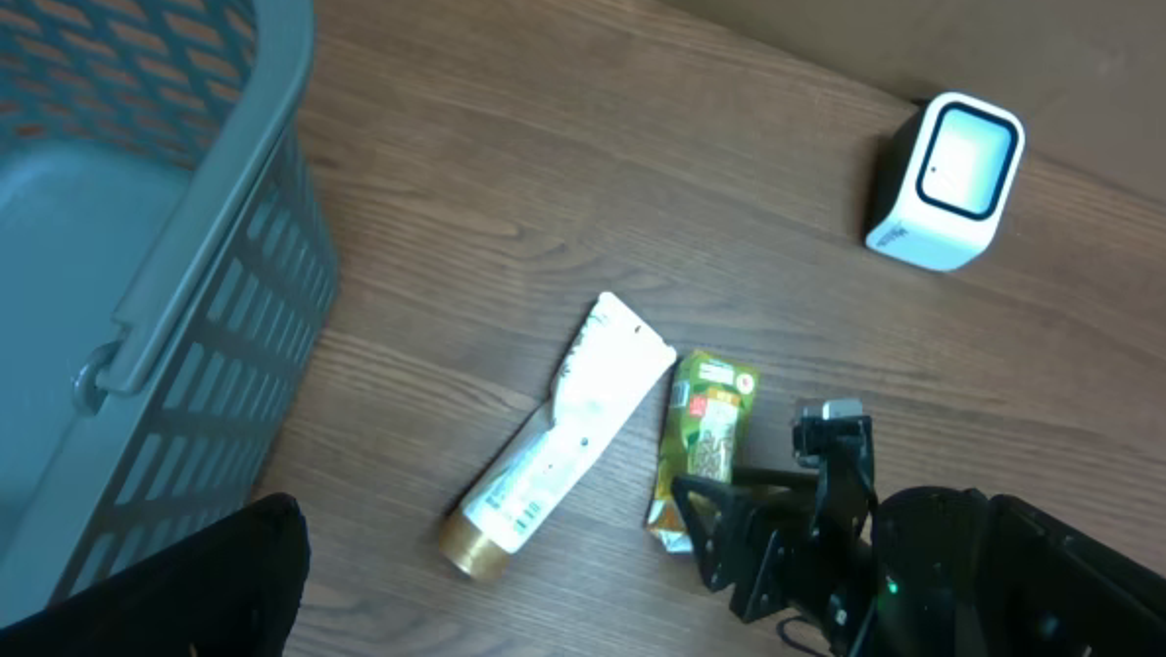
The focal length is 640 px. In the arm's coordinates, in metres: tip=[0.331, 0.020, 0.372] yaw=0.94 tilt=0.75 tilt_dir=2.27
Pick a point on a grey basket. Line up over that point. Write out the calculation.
Grey basket: pixel (167, 255)
Where the gripper would land: (516, 491)
Offset right in the image ≈ -0.121 m
Offset up in the image ≈ 0.073 m
Image right, in the arm's axes = (cos(yaw), sin(yaw)) = (cos(0.94), sin(0.94)) = (0.590, 0.808)
Image up, in the arm's axes = (-sin(yaw), cos(yaw)) = (-0.808, 0.590)
Move = offset right × image right + offset up × image up = -0.121 × (0.590, 0.808) + 0.073 × (-0.808, 0.590) = (-0.130, -0.055) m
Goal = tip + move = (0.331, 0.020) + (-0.130, -0.055) = (0.201, -0.035) m
Distance to move = √((-0.130)² + (-0.055)²) = 0.141 m
Lined up before the move (within 0.02 m)? 0.141 ≥ 0.02, so no
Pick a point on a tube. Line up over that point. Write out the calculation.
Tube: pixel (620, 355)
Where the gripper would land: (516, 491)
Offset right in the image ≈ 0.071 m
Offset up in the image ≈ 0.095 m
Image right, in the arm's axes = (cos(yaw), sin(yaw)) = (cos(0.94), sin(0.94)) = (0.590, 0.808)
Image up, in the arm's axes = (-sin(yaw), cos(yaw)) = (-0.808, 0.590)
Move = offset right × image right + offset up × image up = 0.071 × (0.590, 0.808) + 0.095 × (-0.808, 0.590) = (-0.035, 0.113) m
Goal = tip + move = (0.331, 0.020) + (-0.035, 0.113) = (0.296, 0.133) m
Distance to move = √((-0.035)² + 0.113²) = 0.118 m
Lined up before the move (within 0.02 m)? 0.118 ≥ 0.02, so no
